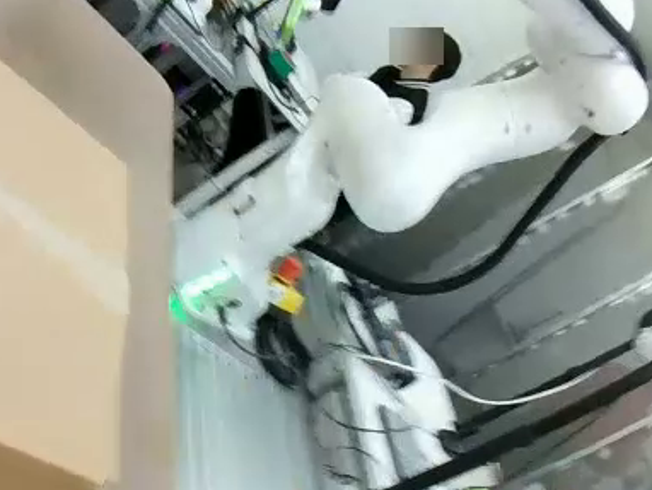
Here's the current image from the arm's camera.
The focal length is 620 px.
depth at pixel (470, 236)	11 feet
depth at pixel (635, 210)	9 feet
distance from pixel (470, 236) to pixel (318, 188)	9 feet
estimated depth of pixel (69, 48)	2 feet
pixel (598, 248) to pixel (347, 355) straight line	7 feet
